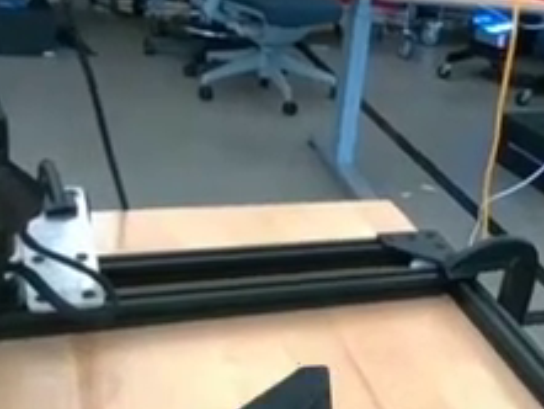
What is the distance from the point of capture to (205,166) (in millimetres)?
2900

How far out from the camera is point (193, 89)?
365.4 centimetres

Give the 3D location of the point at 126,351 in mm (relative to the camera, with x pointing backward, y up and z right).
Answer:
(-566, -101, -96)

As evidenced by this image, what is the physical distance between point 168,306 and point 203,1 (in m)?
3.02

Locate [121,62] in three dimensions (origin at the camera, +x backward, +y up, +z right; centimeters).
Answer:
(-387.1, 63.8, -65.7)

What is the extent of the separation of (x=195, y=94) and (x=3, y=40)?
0.90 meters

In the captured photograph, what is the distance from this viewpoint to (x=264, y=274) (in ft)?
2.15

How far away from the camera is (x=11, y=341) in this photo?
0.57m

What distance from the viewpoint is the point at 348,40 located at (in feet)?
9.18

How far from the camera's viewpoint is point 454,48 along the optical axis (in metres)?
4.64

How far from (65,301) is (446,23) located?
4558 millimetres

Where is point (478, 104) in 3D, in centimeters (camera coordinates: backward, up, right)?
(-391.1, 50.1, 104.3)

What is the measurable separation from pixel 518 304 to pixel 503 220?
215.5 cm

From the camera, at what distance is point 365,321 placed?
2.023 feet

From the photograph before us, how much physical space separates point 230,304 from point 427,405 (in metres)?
0.17

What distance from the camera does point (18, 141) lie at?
297.8cm

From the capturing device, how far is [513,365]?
1.855ft

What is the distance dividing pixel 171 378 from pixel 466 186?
2.57 m
